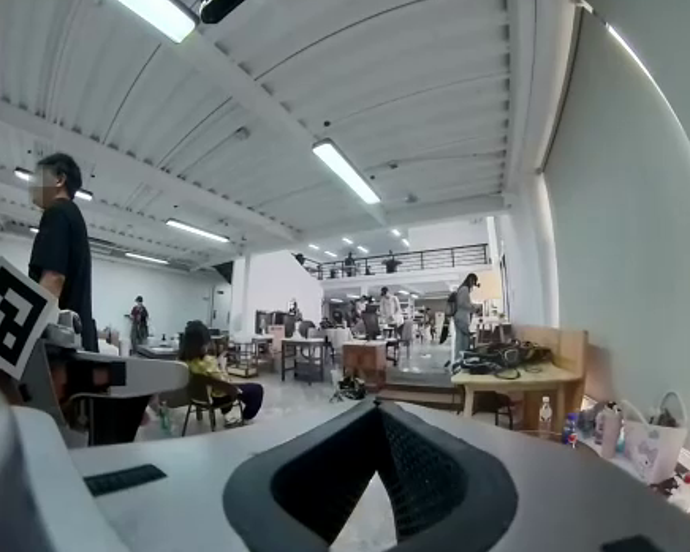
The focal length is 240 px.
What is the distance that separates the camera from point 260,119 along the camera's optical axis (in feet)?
6.351

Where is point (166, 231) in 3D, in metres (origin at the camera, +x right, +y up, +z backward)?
(-3.728, 0.928, -4.495)

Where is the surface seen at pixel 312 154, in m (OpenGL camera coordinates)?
(-0.366, 1.302, -2.443)

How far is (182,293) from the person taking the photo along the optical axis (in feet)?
17.140

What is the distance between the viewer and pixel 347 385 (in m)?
3.281

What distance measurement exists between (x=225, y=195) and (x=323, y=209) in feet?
4.868

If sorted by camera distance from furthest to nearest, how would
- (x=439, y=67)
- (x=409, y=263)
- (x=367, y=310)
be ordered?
(x=409, y=263) → (x=367, y=310) → (x=439, y=67)

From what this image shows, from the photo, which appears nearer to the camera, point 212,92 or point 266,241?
point 212,92

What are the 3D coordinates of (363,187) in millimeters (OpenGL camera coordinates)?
(181, 942, -2468)

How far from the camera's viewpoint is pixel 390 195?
3.242 metres

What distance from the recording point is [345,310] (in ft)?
16.062

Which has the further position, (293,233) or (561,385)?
(293,233)

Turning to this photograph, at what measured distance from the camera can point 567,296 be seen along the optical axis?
57.76 inches

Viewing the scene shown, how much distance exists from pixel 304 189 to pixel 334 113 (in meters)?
1.381

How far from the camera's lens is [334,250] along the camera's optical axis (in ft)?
17.439

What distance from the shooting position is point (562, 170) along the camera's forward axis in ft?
4.390

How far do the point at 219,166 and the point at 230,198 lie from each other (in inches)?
32.04

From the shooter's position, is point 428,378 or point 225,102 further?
point 428,378

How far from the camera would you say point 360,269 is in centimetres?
525.7

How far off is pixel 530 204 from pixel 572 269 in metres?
0.813

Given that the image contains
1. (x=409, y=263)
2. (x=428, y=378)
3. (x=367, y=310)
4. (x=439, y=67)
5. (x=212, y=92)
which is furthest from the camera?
(x=409, y=263)

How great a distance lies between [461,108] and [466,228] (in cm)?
324.3

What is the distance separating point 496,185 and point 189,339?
3781 millimetres
